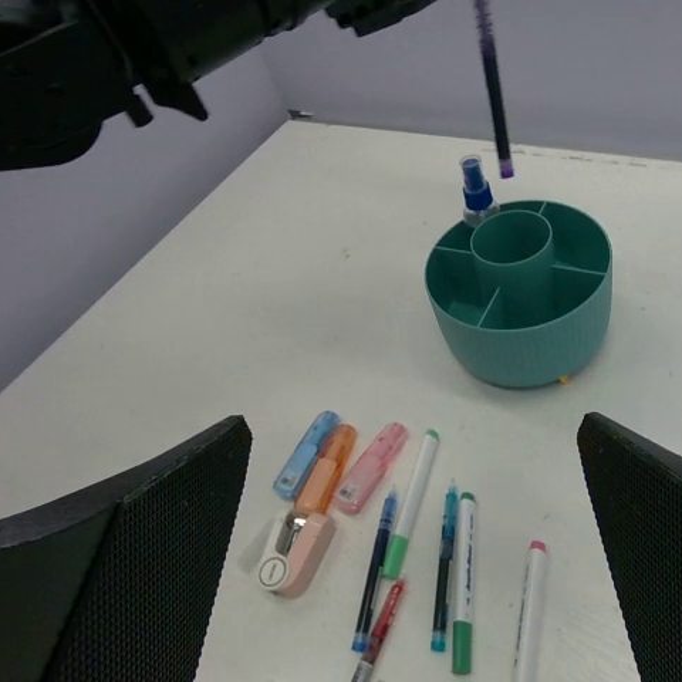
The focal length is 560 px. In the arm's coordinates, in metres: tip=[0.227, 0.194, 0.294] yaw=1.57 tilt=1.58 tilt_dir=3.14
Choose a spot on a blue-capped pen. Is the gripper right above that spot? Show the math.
Blue-capped pen: at (441, 610)
Where the gripper would land: (532, 651)
Offset right in the picture: about -0.058 m
Offset up in the picture: about 0.028 m
Picture right, in the arm's axes = (cos(yaw), sin(yaw)) = (cos(1.57), sin(1.57)) = (0.001, 1.000)
Picture up, in the arm's axes = (-sin(yaw), cos(yaw)) = (-1.000, 0.001)
Move = offset right * picture right + offset up * picture up = -0.058 * (0.001, 1.000) + 0.028 * (-1.000, 0.001) = (-0.028, -0.058) m
New position = tip + move = (0.227, 0.194) + (-0.028, -0.058) = (0.199, 0.136) m
Distance to move = sqrt((-0.028)^2 + (-0.058)^2) = 0.064 m
Lined up (within 0.02 m)? 0.064 >= 0.02, so no
